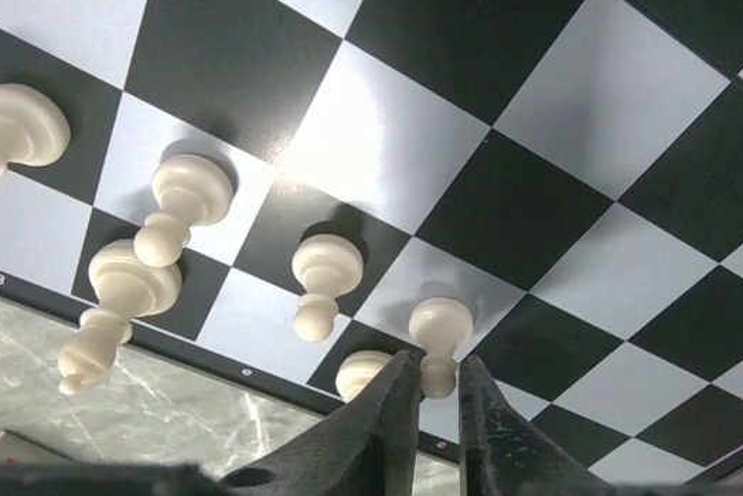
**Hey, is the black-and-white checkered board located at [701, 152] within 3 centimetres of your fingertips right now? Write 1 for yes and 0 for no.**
0

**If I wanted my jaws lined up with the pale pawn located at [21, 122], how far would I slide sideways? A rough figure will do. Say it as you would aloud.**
Eight centimetres to the left.

